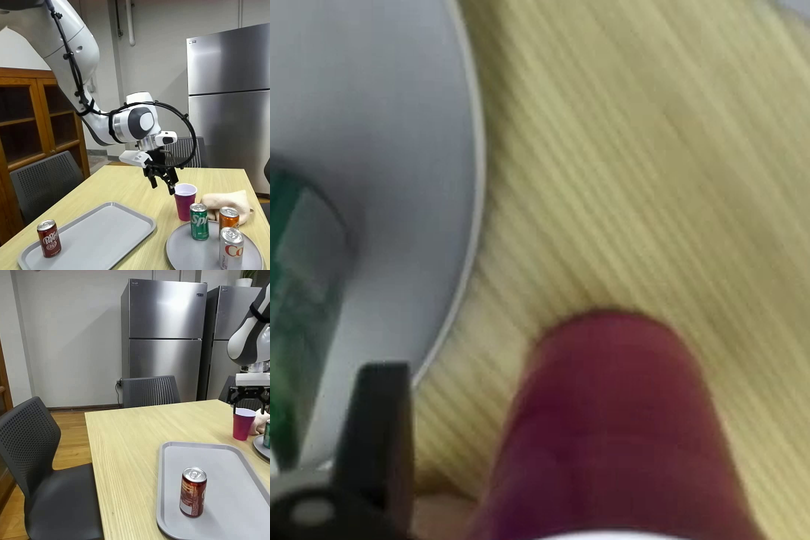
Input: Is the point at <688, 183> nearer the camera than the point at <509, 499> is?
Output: No
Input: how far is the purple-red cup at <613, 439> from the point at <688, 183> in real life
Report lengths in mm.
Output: 85 millimetres
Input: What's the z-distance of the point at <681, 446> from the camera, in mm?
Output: 253 millimetres
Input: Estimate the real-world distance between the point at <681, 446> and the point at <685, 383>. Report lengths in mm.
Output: 41 millimetres
